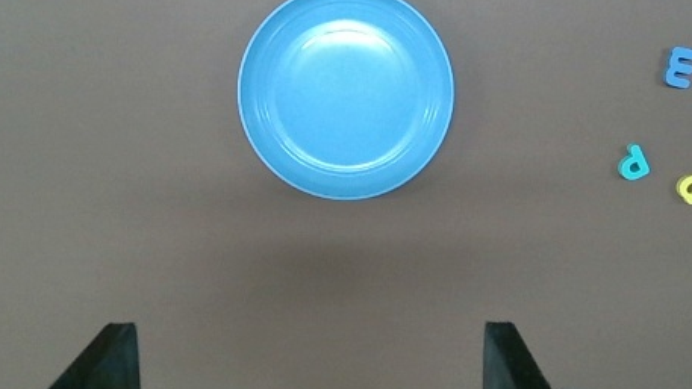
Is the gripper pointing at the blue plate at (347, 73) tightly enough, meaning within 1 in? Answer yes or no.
no
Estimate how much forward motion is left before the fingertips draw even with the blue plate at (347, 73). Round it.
39 cm more.
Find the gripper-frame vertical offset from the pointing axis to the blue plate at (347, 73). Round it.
Shift 7 cm up.
